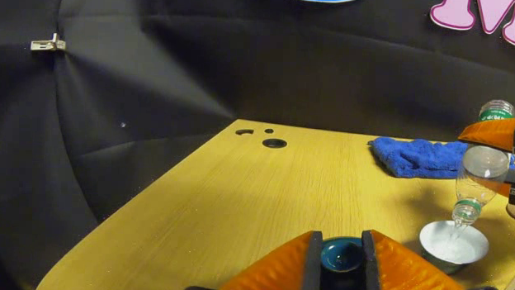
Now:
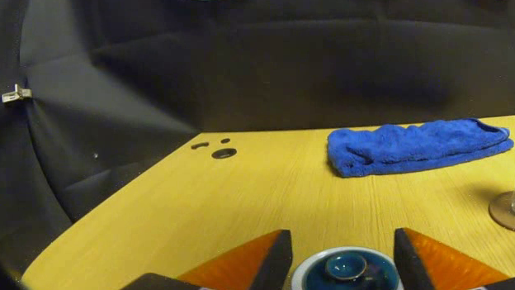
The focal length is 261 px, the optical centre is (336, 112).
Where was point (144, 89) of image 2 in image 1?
[194, 67]
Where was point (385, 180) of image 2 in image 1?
[428, 183]
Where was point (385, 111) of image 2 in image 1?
[414, 126]
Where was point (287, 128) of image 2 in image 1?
[330, 128]
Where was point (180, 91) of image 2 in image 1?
[235, 76]
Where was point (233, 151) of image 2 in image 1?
[283, 142]
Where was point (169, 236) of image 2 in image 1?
[255, 218]
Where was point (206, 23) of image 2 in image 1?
[285, 19]
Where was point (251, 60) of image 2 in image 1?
[318, 63]
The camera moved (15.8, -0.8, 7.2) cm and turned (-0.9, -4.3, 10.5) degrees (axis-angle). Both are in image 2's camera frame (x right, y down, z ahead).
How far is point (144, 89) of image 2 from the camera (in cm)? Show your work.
In image 1: (194, 67)
Lens distortion: too large to triangulate
Estimated depth ≈ 54.0 cm
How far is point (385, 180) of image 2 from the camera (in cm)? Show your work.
In image 1: (428, 183)
Lens distortion: too large to triangulate
Estimated depth ≈ 38.5 cm
